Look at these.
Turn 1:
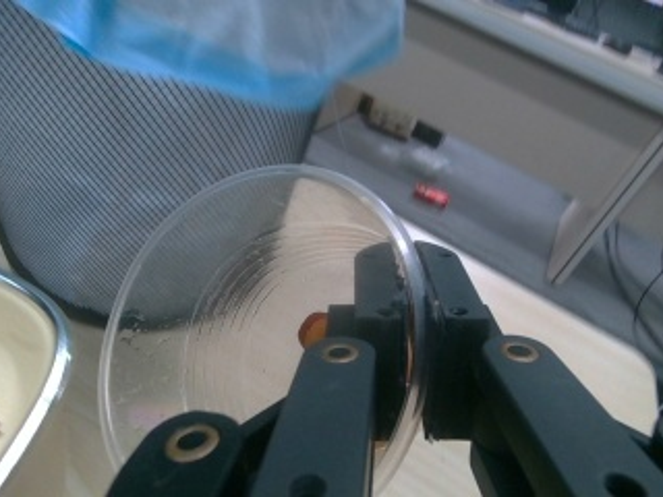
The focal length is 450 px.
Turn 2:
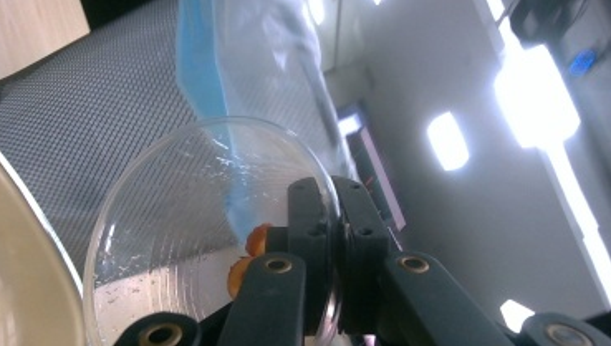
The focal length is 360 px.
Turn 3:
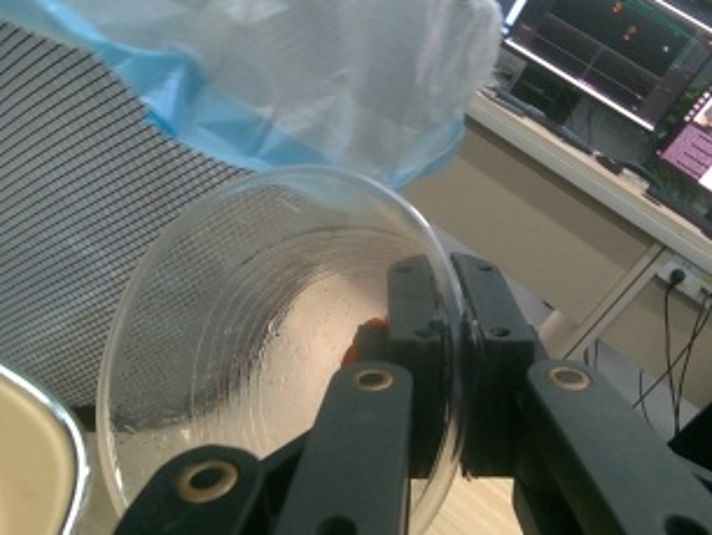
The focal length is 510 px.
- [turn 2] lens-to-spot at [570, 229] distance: 2.48 m
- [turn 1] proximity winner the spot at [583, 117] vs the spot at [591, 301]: The spot at [583, 117]
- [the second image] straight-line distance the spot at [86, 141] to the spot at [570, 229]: 3.00 m
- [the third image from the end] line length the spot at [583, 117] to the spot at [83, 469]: 1.44 m
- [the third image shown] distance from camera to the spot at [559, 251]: 1.44 m
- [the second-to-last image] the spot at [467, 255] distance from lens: 3.53 m
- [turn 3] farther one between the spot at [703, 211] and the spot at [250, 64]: The spot at [703, 211]
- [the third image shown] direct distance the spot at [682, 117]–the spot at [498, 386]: 1.76 m
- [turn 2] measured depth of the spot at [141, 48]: 0.22 m
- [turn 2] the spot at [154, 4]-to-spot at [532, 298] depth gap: 2.80 m
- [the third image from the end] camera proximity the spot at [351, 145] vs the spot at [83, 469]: The spot at [83, 469]
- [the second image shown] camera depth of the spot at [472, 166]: 3.02 m
